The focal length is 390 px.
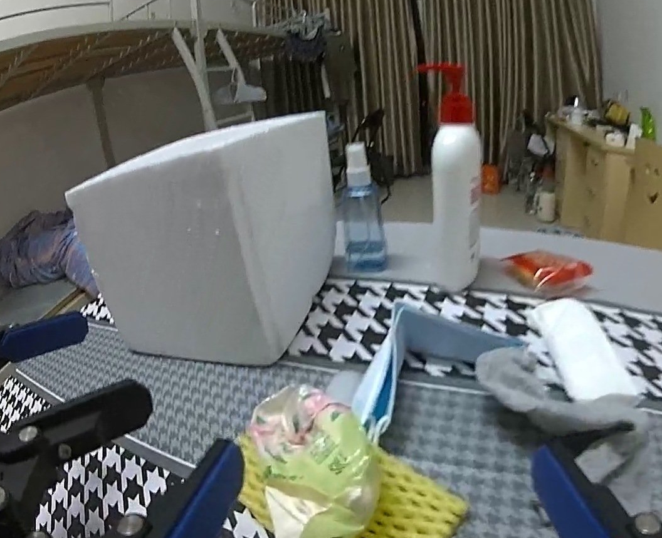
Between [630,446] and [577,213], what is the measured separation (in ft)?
8.583

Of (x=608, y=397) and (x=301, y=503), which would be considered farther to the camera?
(x=608, y=397)

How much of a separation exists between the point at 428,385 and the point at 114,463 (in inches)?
8.77

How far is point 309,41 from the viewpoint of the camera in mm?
2619

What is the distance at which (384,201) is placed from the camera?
10.238ft

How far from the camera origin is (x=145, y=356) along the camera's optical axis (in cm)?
31.5

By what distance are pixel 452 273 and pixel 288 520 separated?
245mm

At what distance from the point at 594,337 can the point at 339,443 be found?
0.653ft

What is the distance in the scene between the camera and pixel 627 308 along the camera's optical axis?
270 millimetres

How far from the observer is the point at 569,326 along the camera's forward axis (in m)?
0.239

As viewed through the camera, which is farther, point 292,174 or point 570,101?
point 570,101

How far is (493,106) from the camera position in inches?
124.64

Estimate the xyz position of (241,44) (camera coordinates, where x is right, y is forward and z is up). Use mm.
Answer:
(-739, 2566, 1755)

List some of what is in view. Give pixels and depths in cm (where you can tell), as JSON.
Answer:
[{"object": "red snack packet", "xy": [550, 271], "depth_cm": 30.1}, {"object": "grey sock", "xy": [569, 406], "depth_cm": 14.2}, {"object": "crumpled clear-and-green plastic bag", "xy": [318, 463]}, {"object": "blue spray bottle", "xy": [362, 218], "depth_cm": 36.9}, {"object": "red-pump lotion bottle", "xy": [456, 199], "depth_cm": 29.2}, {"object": "white soft pack", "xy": [582, 350], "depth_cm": 21.3}]

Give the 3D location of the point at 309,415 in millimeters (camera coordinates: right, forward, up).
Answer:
(-11, 166, -66)

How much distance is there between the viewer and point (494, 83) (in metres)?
3.072

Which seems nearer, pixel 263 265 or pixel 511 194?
pixel 263 265

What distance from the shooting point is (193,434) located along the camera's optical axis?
22.5 cm
